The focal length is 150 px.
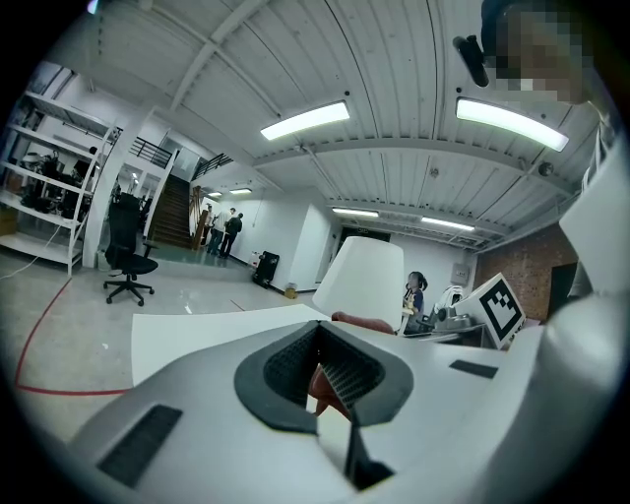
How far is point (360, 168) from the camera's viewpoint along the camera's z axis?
2.478m

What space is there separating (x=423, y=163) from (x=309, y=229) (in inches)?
110.46

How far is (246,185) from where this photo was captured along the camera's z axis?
431.7cm

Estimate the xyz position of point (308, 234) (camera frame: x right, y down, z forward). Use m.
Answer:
(-0.163, -0.403, 3.767)

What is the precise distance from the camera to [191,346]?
0.881 ft

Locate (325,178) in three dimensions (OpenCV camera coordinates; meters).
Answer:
(0.230, -1.598, 3.094)

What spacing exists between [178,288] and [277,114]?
3036mm

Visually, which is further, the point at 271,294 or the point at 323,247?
the point at 323,247

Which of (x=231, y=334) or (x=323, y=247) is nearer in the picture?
(x=231, y=334)

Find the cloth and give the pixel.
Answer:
(364,322)

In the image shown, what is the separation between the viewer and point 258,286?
3.425m

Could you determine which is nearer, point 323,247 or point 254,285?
point 254,285

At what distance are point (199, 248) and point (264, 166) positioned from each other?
3.119 meters

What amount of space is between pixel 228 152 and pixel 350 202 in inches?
122.36

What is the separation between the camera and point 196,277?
2.535 meters

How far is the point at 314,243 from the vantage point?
410.0cm

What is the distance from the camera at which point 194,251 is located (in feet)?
11.688

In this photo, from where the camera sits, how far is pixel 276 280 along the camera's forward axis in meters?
3.563
